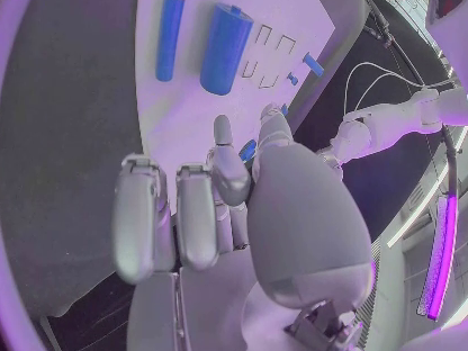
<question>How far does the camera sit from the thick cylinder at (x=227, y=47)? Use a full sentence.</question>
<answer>The thick cylinder at (x=227, y=47) lies at roughly 10.2 centimeters from the camera.</answer>
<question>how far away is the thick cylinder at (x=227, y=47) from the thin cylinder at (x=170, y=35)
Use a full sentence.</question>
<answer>The real-world distance between the thin cylinder at (x=170, y=35) and the thick cylinder at (x=227, y=47) is approximately 4.3 centimeters.</answer>
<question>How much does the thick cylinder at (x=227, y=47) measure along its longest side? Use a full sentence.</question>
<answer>The length of the thick cylinder at (x=227, y=47) is about 6.0 centimeters.</answer>
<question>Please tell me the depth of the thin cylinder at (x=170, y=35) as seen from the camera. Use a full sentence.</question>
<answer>Measured from the camera, the thin cylinder at (x=170, y=35) is 8.1 centimeters away.</answer>
